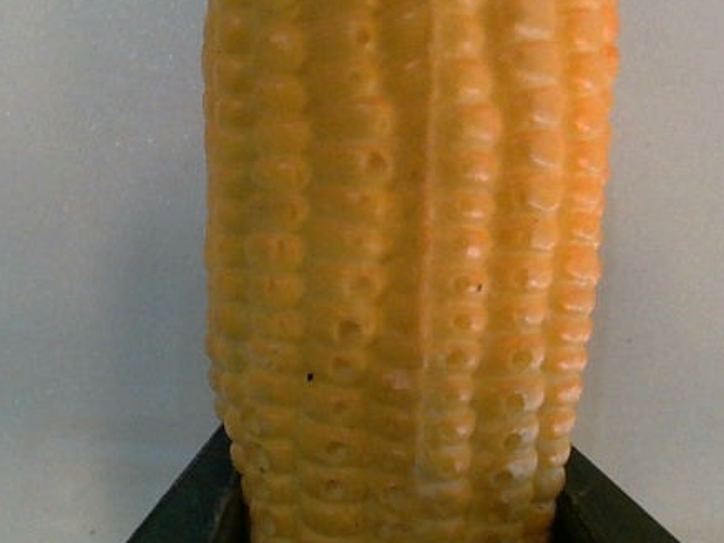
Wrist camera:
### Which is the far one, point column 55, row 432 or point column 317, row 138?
point column 55, row 432

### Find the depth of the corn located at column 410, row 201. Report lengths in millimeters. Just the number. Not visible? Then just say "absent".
64

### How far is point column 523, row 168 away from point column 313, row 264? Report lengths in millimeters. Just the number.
23

